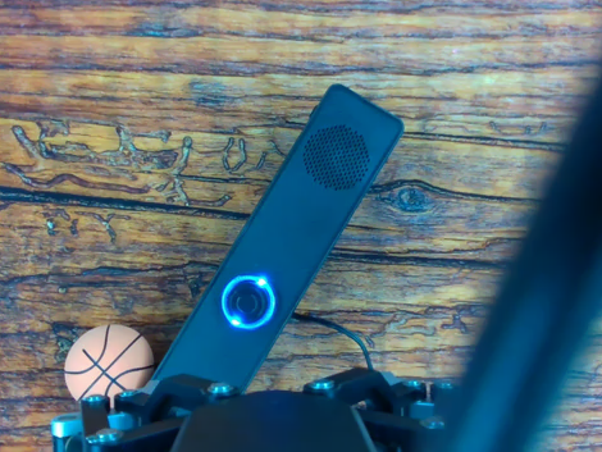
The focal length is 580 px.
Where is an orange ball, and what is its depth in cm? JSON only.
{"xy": [109, 361], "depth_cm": 38.9}
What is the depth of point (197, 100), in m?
0.442
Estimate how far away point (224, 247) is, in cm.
44.5
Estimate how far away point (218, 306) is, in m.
0.392
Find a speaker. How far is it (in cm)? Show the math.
Pixel: (351, 133)
Edge pixels: (244, 228), (316, 272)
Size in the image = sqrt((316 - 244)**2 + (272 - 228)**2) = 84 px
True size ~ 5.7 cm
Distance from the camera = focal length * true size / size in the image = 580 * 5.7 / 84 = 39.4 cm
